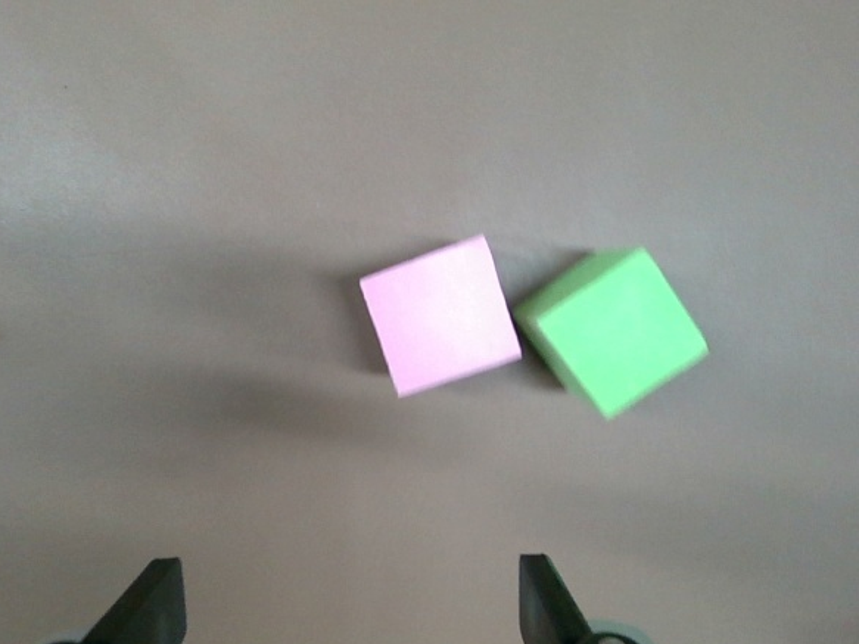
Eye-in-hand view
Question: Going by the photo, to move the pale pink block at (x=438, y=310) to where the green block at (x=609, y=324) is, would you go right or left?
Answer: right

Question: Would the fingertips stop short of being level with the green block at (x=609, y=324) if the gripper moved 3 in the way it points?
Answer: yep

